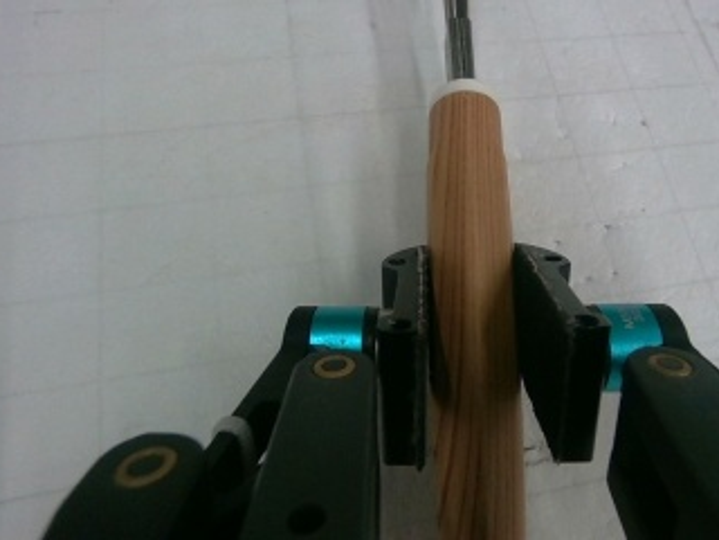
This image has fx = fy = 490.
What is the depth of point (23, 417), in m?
0.098
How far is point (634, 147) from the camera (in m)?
0.135
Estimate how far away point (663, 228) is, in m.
0.127
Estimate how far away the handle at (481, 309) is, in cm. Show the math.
True size ≈ 1.3 cm
Opposite edges: (436, 311), (510, 308)
Apparent size = sqrt((510 - 436)^2 + (311 - 308)^2) = 74 px
Distance = focal length * true size / apparent size = 490 * 1.3 / 74 = 8.6 cm
